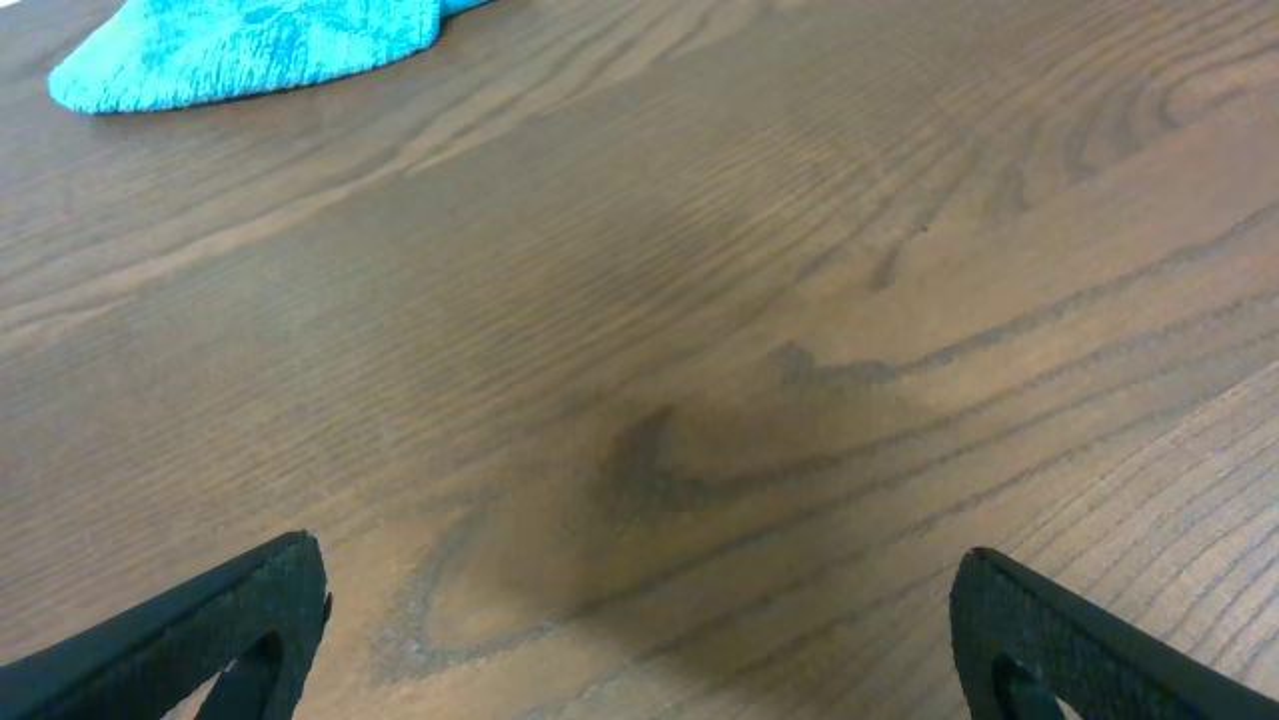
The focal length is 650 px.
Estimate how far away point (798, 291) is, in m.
0.27
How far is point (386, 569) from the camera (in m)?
0.23
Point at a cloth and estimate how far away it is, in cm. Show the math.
Pixel: (180, 53)
Edge pixels: (67, 59), (434, 40)
Span in pixels = √((434 − 67)² + (59 − 40)²) = 367 px
Real span ≈ 21.2 cm
Distance from the camera = focal length × real span ÷ span in pixels = 650 × 21.2 ÷ 367 = 37.5 cm
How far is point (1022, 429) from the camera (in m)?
0.23
